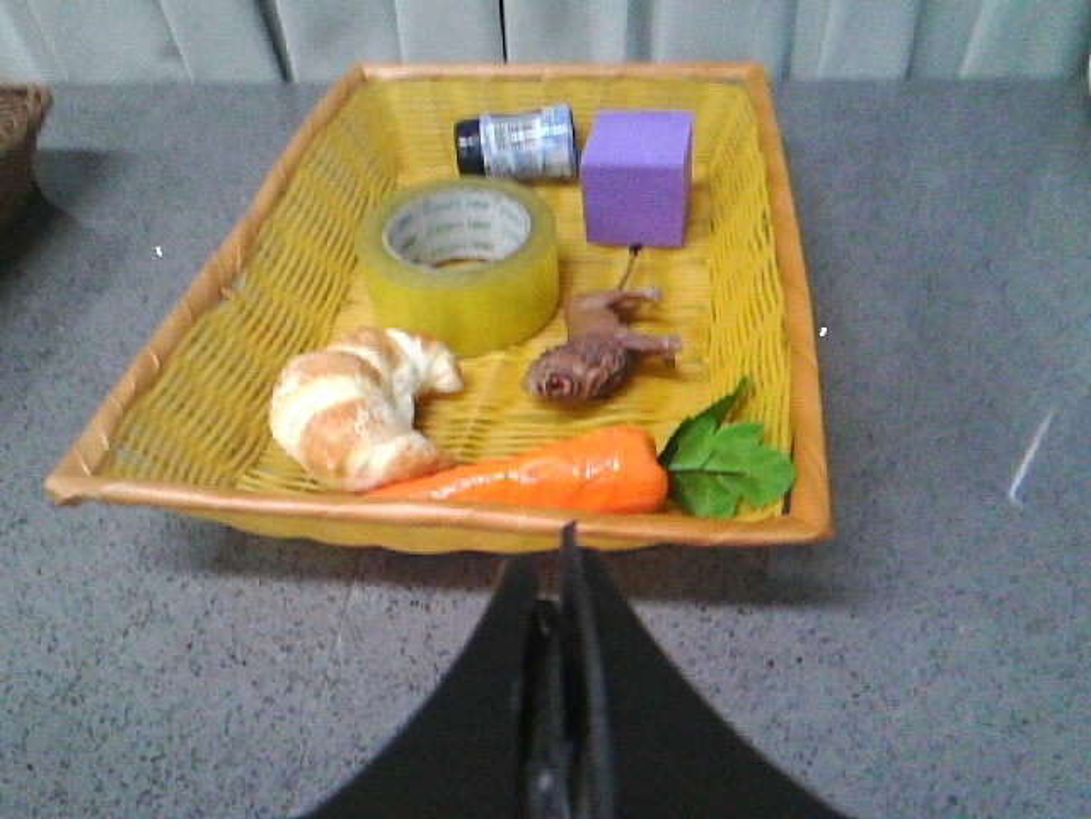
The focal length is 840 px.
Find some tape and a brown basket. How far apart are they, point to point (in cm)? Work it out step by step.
Tape: at (456, 255), depth ~ 51.6 cm
Brown basket: at (24, 103), depth ~ 56.3 cm
Offset in the image plane ~ 31.0 cm
Depth offset = 56.3 - 51.6 = 4.7 cm
Straight-line distance = sqrt(offset in the image plane**2 + depth offset**2) = sqrt(31.0**2 + 4.7**2) = 31.4 cm
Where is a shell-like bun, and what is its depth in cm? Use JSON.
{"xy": [343, 408], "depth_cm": 36.1}
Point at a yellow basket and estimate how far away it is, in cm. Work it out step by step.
Location: (179, 439)
Edges: (175, 310), (811, 306)
Size in pixels = sqrt((811 - 175)**2 + (310 - 306)**2) = 636 px
Physical size ~ 29.7 cm
Depth = focal length * physical size / size in pixels = 840 * 29.7 / 636 = 39.2 cm
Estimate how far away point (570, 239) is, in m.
0.53
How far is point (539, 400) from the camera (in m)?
0.43
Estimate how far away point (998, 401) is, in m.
0.43
